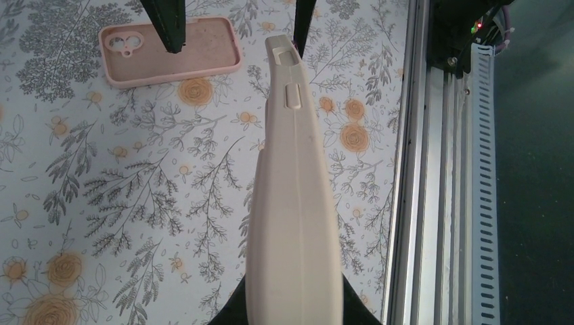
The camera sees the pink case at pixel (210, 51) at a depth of 359 mm.
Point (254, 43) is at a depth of 379 mm.
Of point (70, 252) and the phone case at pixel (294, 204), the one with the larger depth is point (70, 252).
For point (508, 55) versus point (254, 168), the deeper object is point (508, 55).
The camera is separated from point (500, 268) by 367 mm.
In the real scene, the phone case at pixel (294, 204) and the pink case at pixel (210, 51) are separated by 345 mm, point to point.
